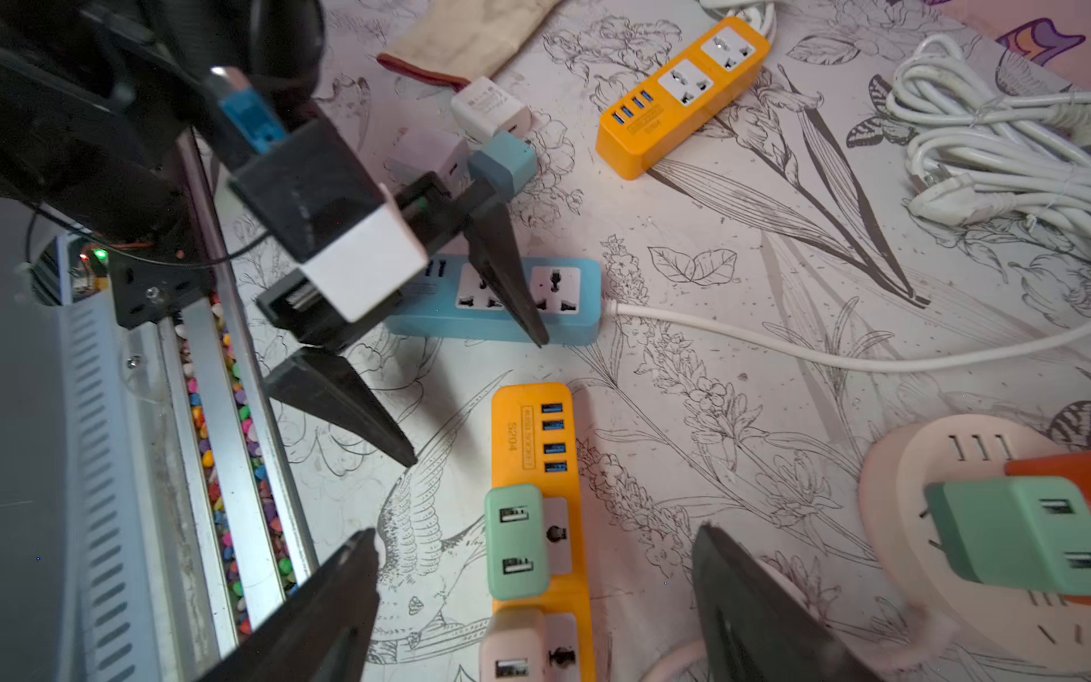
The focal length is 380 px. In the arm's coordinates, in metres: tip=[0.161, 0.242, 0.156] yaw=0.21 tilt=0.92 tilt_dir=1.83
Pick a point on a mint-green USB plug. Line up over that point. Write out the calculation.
Mint-green USB plug: at (517, 552)
Where the gripper would land: (548, 547)
Offset right in the image: about -0.014 m
Offset up in the image: about -0.002 m
Image right, in the arm's axes = (cos(yaw), sin(yaw)) = (cos(0.21), sin(0.21)) = (0.978, 0.208)
Image up, in the arm's axes = (-sin(yaw), cos(yaw)) = (-0.208, 0.978)
Move = offset right * image right + offset up * image up = -0.014 * (0.978, 0.208) + (-0.002) * (-0.208, 0.978) = (-0.013, -0.005) m
Target = tip + move = (0.161, 0.242) + (-0.013, -0.005) = (0.148, 0.237) m
Distance to move = sqrt((-0.013)^2 + (-0.005)^2) = 0.014 m
Lined up before the move (within 0.02 m)? 0.014 < 0.02, so yes
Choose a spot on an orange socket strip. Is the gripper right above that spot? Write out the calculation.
Orange socket strip: at (710, 74)
Where the gripper would land: (548, 547)
Offset right in the image: about 0.136 m
Offset up in the image: about 0.326 m
Image right, in the arm's axes = (cos(yaw), sin(yaw)) = (cos(0.21), sin(0.21)) = (0.978, 0.208)
Image up, in the arm's axes = (-sin(yaw), cos(yaw)) = (-0.208, 0.978)
Move = offset right * image right + offset up * image up = 0.136 * (0.978, 0.208) + 0.326 * (-0.208, 0.978) = (0.065, 0.347) m
Target = tip + move = (0.161, 0.242) + (0.065, 0.347) = (0.226, 0.589) m
Distance to move = sqrt(0.065^2 + 0.347^2) = 0.353 m
Lined up (within 0.02 m)? 0.353 >= 0.02, so no
